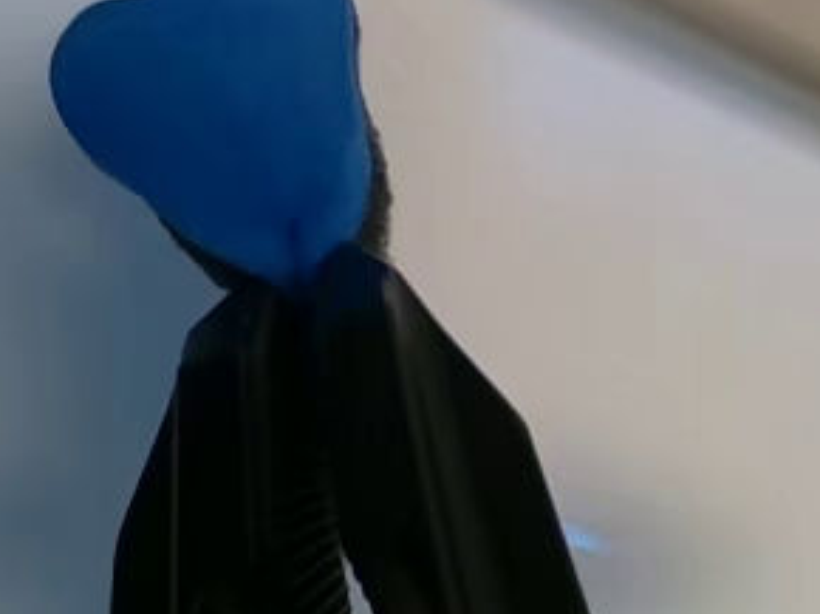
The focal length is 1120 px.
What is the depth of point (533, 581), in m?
0.080
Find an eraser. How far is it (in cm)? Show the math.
Pixel: (224, 89)
Edge pixels: (123, 185), (357, 51)
Size in pixels = √((357 − 123)² + (185 − 51)²) = 270 px
Actual size ≈ 3.1 cm
Depth = focal length × actual size / size in pixels = 1120 × 3.1 / 270 = 12.9 cm
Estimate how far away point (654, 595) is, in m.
0.195
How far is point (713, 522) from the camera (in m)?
0.194
